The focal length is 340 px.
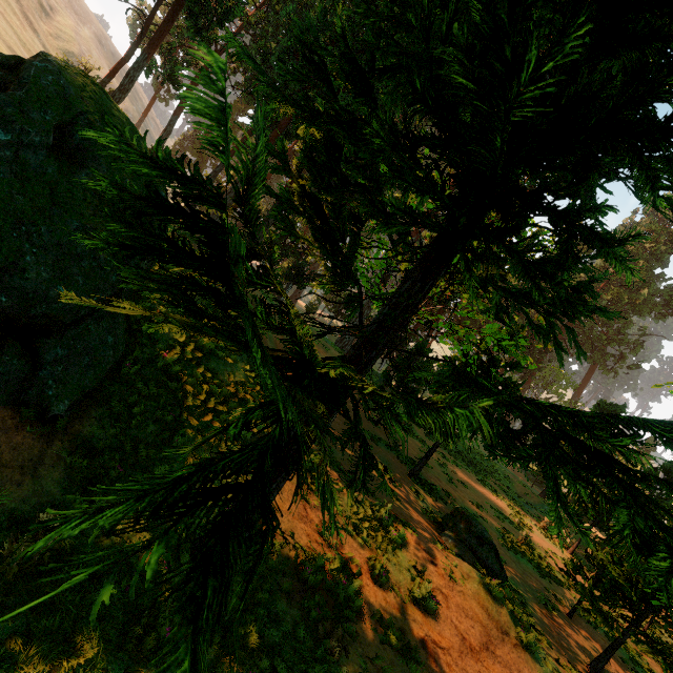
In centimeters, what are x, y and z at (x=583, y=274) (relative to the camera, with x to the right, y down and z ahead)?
(4337, -1082, 5919)

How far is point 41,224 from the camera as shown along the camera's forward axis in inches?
179

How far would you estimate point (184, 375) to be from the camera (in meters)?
7.48

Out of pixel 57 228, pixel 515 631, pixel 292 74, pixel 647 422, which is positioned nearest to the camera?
pixel 647 422

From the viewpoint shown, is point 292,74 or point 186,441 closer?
point 292,74

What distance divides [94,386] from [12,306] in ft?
5.56

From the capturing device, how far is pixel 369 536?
27.6 ft

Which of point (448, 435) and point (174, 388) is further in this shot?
point (174, 388)

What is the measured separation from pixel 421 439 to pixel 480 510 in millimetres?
8306

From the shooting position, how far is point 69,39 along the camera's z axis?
69.8 metres

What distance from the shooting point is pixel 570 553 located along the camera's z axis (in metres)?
22.1

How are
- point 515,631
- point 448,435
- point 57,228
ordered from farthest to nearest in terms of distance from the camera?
point 515,631, point 57,228, point 448,435

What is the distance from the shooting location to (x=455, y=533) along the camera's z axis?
1204cm

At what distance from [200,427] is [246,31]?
47.9 metres

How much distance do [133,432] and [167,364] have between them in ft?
5.47

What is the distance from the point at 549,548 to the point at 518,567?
317 inches

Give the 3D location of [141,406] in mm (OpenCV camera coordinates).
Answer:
(-3555, 1274, 6133)

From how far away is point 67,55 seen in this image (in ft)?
223

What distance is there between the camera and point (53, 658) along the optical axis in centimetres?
335

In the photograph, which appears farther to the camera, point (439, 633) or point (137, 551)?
point (439, 633)

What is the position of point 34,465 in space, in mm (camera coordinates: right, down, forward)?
(-4011, 1709, 4465)

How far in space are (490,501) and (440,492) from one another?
7493 millimetres

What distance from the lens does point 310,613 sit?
5555 mm
